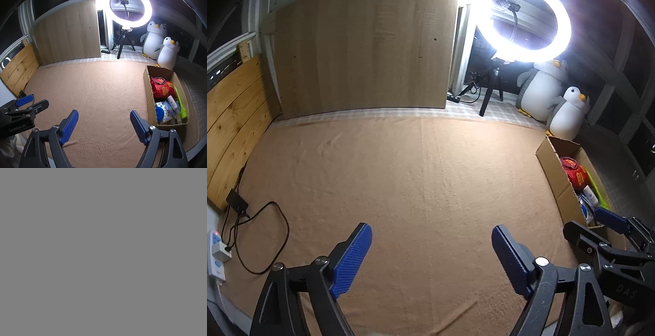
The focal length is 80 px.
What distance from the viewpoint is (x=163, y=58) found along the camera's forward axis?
0.324 metres

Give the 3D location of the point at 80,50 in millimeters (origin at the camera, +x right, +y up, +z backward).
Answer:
(-154, 269, -477)

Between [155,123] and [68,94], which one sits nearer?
[155,123]

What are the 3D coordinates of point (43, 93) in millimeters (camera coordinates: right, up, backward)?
(-343, -20, -360)

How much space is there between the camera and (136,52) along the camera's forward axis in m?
0.520

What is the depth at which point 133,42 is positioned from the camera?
519 millimetres

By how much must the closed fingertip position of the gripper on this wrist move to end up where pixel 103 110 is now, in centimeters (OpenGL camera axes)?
(-0.2, -3.8, -14.8)

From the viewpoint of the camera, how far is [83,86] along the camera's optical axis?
0.357 m

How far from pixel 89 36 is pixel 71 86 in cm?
32.5

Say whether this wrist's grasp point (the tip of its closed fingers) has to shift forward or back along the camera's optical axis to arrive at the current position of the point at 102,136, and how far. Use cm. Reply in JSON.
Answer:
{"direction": "forward", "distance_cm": 9.3}

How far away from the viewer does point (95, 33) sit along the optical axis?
1.301 feet

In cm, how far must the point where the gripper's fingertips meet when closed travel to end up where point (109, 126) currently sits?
14.0

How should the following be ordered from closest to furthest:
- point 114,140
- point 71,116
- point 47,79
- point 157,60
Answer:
point 71,116
point 114,140
point 157,60
point 47,79

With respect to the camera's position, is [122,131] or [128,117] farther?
[128,117]

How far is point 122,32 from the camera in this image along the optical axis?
396 millimetres

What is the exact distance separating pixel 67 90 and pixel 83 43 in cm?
32.5

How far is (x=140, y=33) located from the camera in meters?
0.443

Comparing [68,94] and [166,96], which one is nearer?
[166,96]

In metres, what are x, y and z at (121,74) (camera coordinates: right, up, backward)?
(0.084, 0.075, -0.380)

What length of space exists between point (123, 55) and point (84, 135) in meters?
0.510

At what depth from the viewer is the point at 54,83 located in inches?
15.52

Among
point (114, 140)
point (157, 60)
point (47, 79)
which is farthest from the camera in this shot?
point (47, 79)

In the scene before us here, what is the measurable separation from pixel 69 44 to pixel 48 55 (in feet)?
0.775

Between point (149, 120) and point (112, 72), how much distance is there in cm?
28.2

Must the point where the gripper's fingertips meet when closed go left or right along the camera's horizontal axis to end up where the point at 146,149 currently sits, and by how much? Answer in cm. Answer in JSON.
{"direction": "right", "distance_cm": 3.4}

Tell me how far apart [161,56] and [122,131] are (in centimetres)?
43.0

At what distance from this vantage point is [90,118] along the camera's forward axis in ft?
0.865
